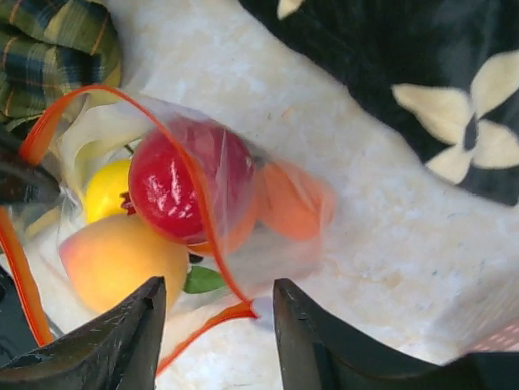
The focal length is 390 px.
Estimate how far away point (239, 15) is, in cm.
44.7
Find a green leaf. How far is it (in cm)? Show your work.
Location: (202, 281)
Opposite edges: (205, 267), (205, 292)
Size in the image = 292 - 267 = 25 px
Actual size ≈ 1.8 cm
Depth = focal length * actual size / size in the image = 390 * 1.8 / 25 = 28.1 cm
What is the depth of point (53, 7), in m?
0.397
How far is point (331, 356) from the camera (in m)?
0.072
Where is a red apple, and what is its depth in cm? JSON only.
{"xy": [162, 186], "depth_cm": 22.0}
